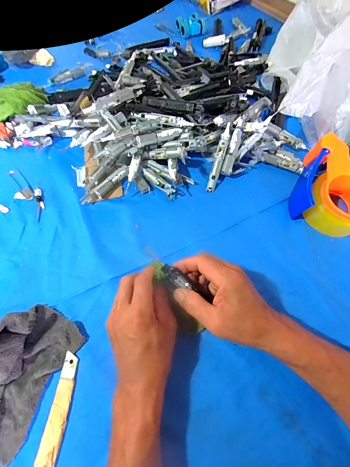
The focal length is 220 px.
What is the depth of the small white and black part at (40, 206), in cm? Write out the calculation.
Opposite edges: (35, 188), (39, 221)
Physical size ~ 6.3 cm
Size in pixels = sqrt((39 - 35)**2 + (221 - 188)**2) = 33 px
Depth = focal length * physical size / size in pixels = 220 * 6.3 / 33 = 42.0 cm
